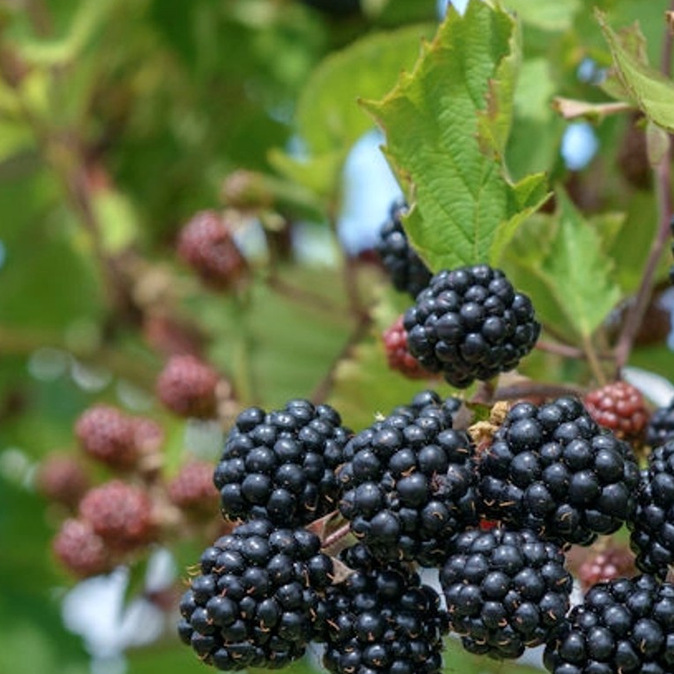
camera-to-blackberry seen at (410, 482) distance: 31.9cm
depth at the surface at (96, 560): 46.6cm
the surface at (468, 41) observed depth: 35.4cm
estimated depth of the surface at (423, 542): 32.4cm
